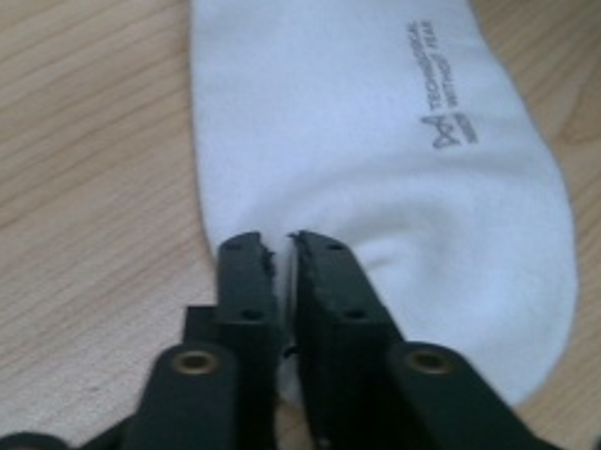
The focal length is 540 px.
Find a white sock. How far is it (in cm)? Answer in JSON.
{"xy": [369, 144], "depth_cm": 11.3}
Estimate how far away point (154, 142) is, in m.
0.133
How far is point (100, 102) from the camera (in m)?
0.138
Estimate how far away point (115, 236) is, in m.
0.124
